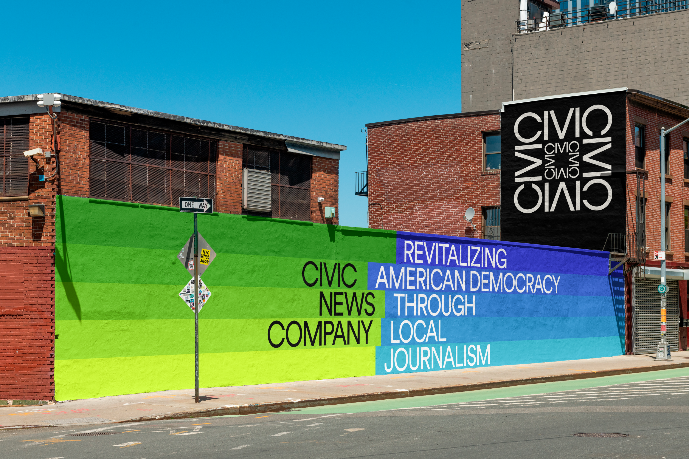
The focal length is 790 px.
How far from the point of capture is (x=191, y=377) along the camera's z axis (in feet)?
59.4

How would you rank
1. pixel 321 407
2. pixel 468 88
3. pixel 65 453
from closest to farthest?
pixel 65 453
pixel 321 407
pixel 468 88

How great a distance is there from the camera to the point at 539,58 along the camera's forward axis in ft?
148

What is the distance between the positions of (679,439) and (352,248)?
12.0 m

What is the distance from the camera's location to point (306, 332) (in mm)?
20609

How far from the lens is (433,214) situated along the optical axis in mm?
38656

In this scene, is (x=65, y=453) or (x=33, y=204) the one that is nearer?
(x=65, y=453)

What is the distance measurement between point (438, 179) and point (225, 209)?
18268mm

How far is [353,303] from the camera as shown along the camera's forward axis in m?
21.8

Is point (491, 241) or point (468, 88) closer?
point (491, 241)

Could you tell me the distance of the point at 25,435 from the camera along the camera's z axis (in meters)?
12.3

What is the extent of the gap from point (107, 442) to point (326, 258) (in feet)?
34.5

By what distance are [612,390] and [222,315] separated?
9476mm

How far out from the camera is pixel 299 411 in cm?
1538

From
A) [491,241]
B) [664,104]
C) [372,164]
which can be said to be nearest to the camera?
[491,241]

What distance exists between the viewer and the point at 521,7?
4653cm

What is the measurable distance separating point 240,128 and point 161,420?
34.4ft

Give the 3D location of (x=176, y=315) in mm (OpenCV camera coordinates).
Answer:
(-3830, 1948, 17969)

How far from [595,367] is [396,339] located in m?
7.34

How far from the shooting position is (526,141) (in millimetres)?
34625

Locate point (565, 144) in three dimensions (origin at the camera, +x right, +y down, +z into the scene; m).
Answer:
(9.32, -3.59, 33.41)

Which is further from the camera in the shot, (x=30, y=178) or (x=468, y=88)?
(x=468, y=88)

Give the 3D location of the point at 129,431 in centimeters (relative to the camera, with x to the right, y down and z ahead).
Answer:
(-342, 322, 1258)
